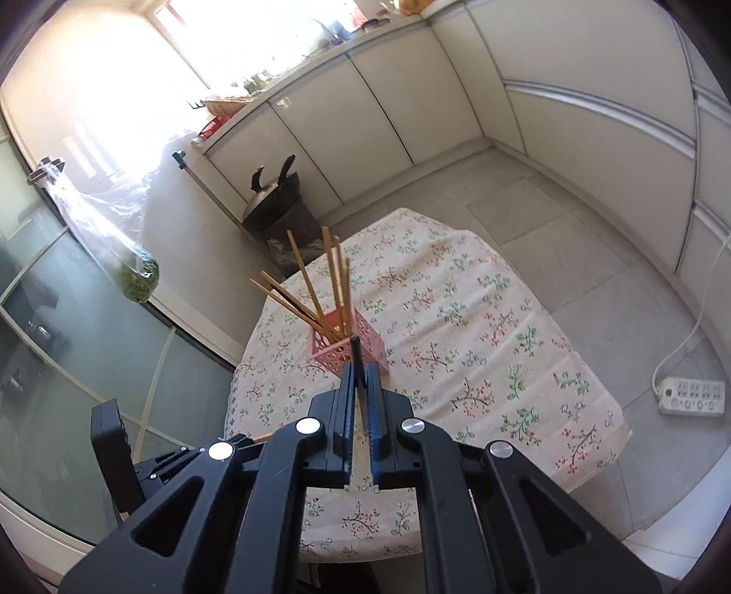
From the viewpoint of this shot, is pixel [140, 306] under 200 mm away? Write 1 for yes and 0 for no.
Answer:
0
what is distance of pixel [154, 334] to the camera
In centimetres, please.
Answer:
50.4 cm or so.
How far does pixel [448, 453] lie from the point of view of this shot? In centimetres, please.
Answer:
Approximately 6.7 cm.
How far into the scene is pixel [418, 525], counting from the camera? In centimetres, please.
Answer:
24.7 cm from the camera.
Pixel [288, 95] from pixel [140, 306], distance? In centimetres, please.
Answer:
104.1 cm or so.
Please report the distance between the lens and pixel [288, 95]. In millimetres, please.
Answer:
958 mm or so.
